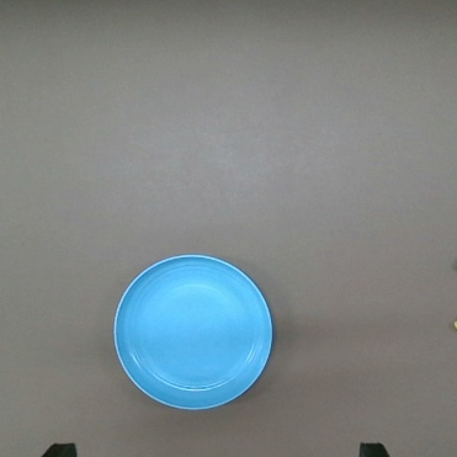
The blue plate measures 0.20 m across.
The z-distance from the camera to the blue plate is 0.62 m.
